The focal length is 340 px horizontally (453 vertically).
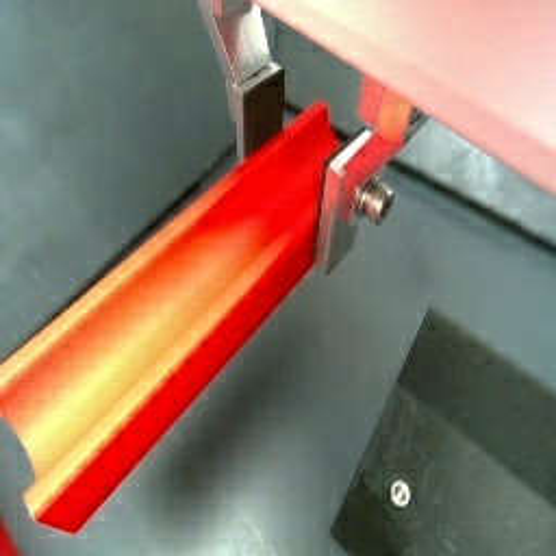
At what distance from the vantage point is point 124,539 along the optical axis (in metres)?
0.178

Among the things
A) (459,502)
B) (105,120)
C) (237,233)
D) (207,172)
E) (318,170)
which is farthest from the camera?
(207,172)

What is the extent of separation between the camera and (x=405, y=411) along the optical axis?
0.200 metres

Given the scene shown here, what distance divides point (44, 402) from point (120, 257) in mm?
183

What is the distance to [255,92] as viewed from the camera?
0.127m

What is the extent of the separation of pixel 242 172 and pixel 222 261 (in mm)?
29

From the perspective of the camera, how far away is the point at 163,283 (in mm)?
113

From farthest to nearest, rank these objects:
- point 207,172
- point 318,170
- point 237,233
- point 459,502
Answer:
1. point 207,172
2. point 459,502
3. point 318,170
4. point 237,233

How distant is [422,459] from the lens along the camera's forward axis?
186 mm

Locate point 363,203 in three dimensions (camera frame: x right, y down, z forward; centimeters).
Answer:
(3.0, -1.9, 11.0)

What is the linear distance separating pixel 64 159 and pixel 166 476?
18.1 centimetres

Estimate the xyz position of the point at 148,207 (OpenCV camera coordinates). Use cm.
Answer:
(-10.0, -4.5, 27.7)

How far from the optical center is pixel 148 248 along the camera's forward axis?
11.4cm

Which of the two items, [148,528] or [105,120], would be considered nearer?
[148,528]

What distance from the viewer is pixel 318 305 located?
0.244 m

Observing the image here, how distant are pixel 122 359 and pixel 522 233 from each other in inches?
11.70

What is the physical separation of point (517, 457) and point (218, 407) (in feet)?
0.550

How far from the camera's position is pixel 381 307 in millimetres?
242

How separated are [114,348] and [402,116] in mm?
99

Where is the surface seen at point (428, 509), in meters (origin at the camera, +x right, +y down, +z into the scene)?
(0.082, 0.089, 0.175)

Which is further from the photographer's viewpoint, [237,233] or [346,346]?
[346,346]

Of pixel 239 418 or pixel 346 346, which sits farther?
pixel 346 346

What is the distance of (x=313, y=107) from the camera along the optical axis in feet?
0.512
